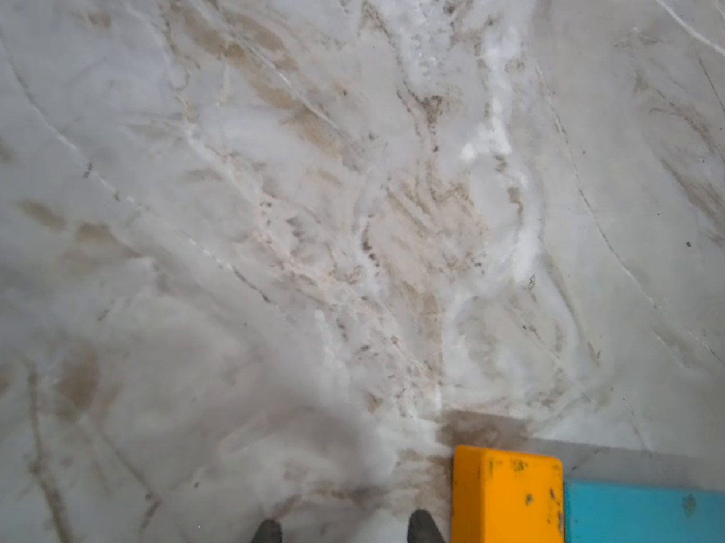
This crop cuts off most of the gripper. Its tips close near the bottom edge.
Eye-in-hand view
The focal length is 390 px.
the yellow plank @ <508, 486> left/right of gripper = right
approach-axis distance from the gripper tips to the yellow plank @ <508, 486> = 1.4 centimeters
